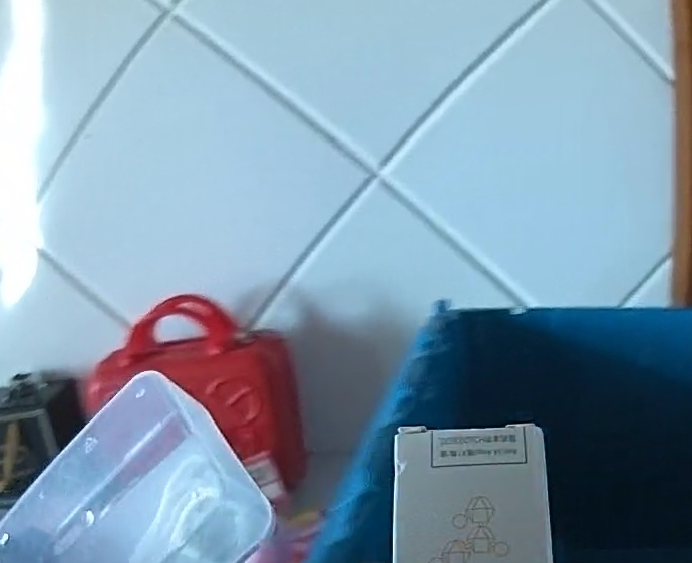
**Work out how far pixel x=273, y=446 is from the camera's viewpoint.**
About 65 centimetres

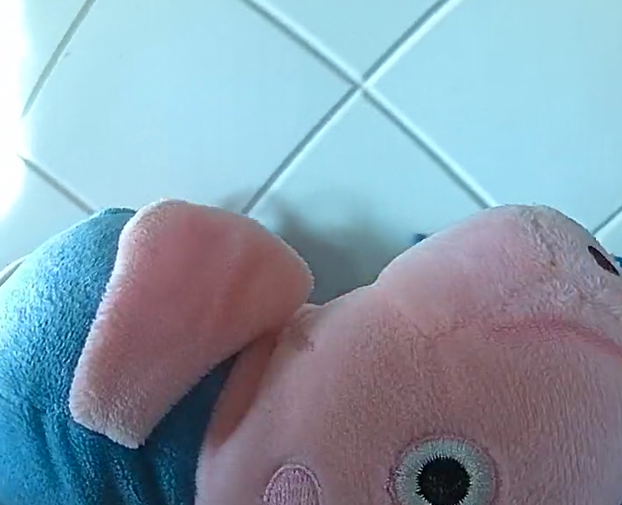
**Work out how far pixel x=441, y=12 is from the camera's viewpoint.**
About 62 centimetres

